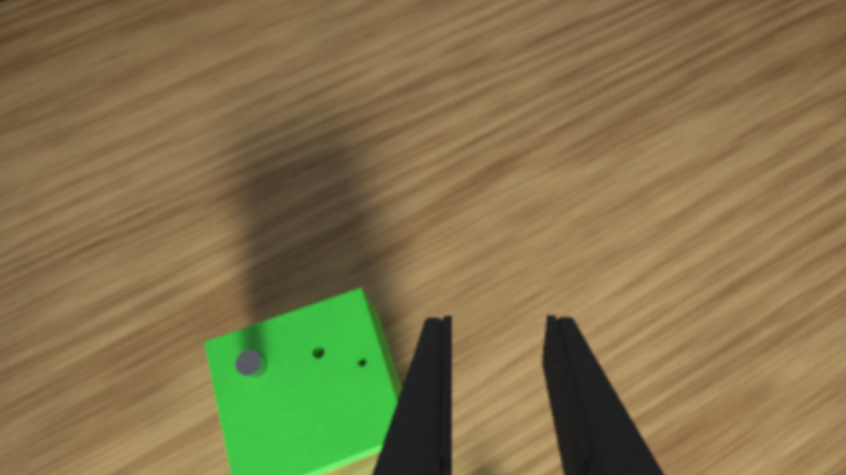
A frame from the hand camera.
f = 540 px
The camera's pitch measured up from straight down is 21°.
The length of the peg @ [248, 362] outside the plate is 1.1 cm.
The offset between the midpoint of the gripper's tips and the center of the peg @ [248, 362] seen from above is 10.8 cm.
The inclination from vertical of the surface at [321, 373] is 90°.
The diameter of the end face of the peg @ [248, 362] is 1.2 cm.
